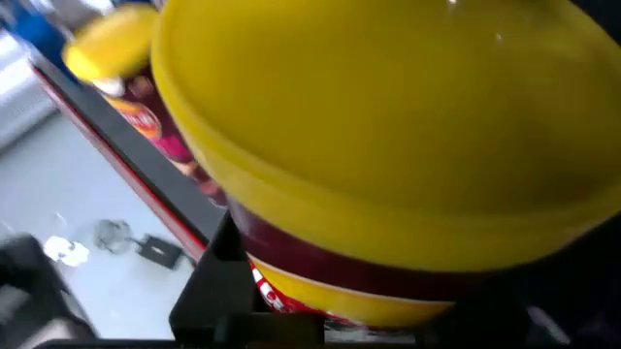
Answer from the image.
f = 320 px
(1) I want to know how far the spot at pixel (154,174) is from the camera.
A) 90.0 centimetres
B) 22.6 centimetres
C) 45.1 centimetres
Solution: C
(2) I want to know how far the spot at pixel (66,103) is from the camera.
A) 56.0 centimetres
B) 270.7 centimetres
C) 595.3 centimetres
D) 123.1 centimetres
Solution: A
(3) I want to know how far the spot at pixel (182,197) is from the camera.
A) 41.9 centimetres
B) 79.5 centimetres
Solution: A
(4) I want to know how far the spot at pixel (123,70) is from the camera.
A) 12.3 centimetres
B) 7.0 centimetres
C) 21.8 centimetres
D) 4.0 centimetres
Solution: C
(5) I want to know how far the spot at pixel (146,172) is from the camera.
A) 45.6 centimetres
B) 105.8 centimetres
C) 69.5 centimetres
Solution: A
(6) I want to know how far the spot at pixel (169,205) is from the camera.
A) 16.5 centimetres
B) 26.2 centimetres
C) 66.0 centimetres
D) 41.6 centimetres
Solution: D
